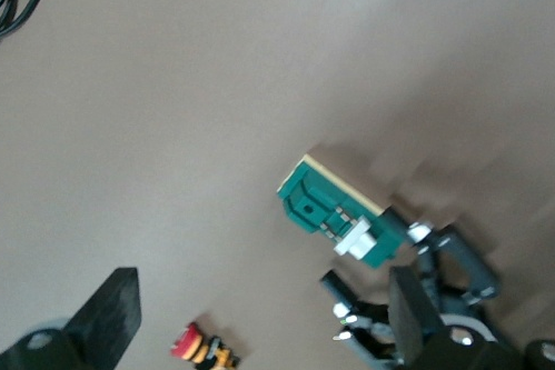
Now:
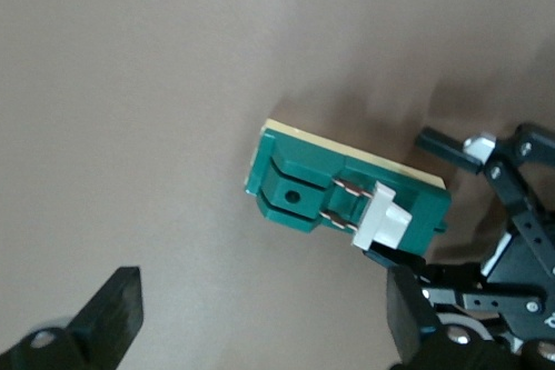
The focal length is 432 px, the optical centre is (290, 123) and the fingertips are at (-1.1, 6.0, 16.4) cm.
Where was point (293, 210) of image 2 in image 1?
[306, 217]
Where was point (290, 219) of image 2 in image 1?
[302, 222]
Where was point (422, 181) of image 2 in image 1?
[389, 224]
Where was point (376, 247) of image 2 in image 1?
[348, 255]
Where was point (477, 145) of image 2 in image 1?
[418, 228]
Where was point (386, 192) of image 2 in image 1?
[364, 225]
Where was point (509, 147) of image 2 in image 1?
[436, 237]
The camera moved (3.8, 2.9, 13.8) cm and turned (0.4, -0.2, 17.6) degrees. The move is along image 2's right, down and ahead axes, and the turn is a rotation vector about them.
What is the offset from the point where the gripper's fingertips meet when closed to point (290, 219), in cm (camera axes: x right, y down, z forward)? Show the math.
Match in image 1: (302, 222)
Lens distortion: small
Without the rotation = (302, 222) rotated by (-0.4, 0.2, -17.6) degrees = (333, 217)
Parallax in x = 333 - 290 = 43 px
Pixels from centre = 333 - 290 = 43 px
Depth = (focal length × move right - pixels from centre × move ahead) / parallax = (432 × 3.8 - 43 × 13.8) / 43 = (1641.6 - 593.4) / 43 = 1048.2 / 43 = 24.4 cm
Right of the camera = (x - centre x) × depth / focal length = (290 - 290) × 24.4 / 432 = 0.0 cm
Down from the camera = (y - centre y) × depth / focal length = (219 - 123) × 24.4 / 432 = 5.4 cm
From the fingertips = (right, down, depth) - fingertips = (0.0, 5.4, 24.4) - (-1.1, 6.0, 16.4) = (1.1, -0.6, 8.0) cm
If I closed now, would that point be between the fingertips? no
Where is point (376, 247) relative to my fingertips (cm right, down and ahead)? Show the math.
Match in image 1: (348, 255)
Lens distortion: small, but the point shifts too little to triangulate reliably
Depth ≈ 26.2 cm
Right of the camera = (x - centre x) × depth / focal length = (376 - 290) × 26.2 / 432 = 5.2 cm
Down from the camera = (y - centre y) × depth / focal length = (247 - 123) × 26.2 / 432 = 7.5 cm
From the fingertips = (right, down, depth) - fingertips = (5.2, 7.5, 26.2) - (-1.1, 6.0, 16.4) = (6.3, 1.5, 9.8) cm
If I closed now, would that point be between the fingertips? no
